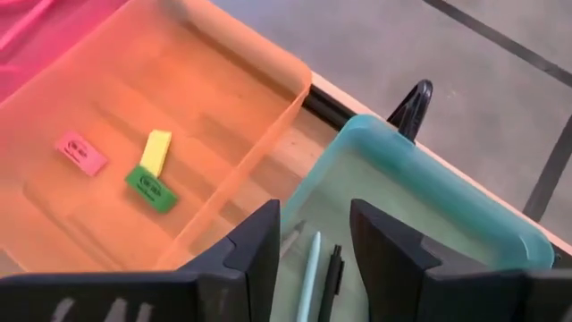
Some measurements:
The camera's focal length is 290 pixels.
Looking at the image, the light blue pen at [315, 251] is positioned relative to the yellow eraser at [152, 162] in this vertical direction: down.
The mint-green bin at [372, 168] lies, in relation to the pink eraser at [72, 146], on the right side of it in the image.
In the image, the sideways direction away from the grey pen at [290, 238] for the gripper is right.
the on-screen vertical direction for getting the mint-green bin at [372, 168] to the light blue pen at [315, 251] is down
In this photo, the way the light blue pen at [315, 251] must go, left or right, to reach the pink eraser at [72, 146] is left.
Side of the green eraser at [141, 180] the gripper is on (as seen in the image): right
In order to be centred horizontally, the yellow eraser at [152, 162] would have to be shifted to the right.
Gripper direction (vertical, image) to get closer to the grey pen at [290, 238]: down.
